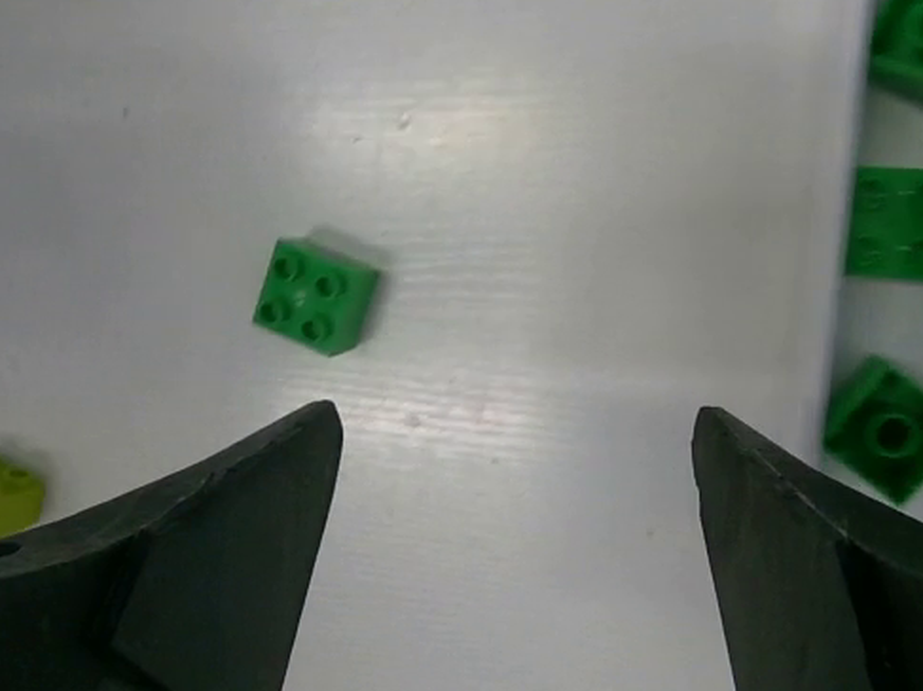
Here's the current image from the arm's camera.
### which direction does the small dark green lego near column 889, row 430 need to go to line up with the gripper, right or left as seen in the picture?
left

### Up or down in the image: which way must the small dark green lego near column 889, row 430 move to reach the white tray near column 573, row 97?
up

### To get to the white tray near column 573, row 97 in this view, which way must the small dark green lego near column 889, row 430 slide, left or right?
left

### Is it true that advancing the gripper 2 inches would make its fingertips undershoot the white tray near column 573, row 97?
yes

